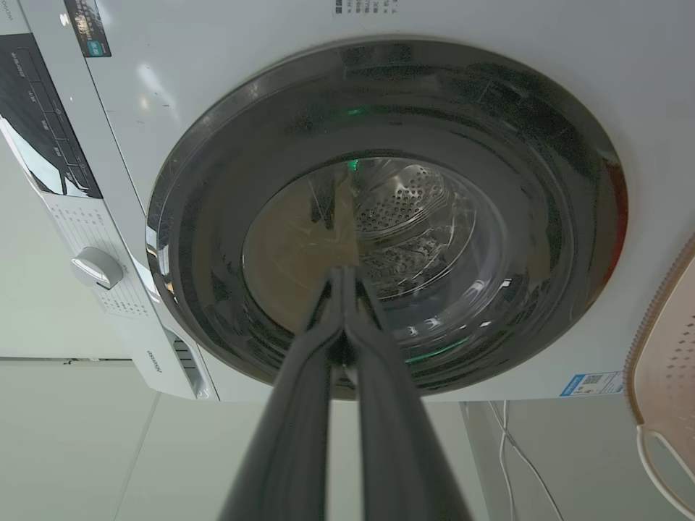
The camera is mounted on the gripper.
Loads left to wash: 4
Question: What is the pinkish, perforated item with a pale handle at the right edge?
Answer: A plastic basket

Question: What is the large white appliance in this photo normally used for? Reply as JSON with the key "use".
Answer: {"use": "washing clothes"}

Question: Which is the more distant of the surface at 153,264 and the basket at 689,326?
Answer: The basket at 689,326.

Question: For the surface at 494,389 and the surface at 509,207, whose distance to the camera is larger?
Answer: The more distant is the surface at 494,389.

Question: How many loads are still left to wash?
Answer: 4 loads

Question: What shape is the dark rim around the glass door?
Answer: The dark rim is round, looking like an oval from this angle.

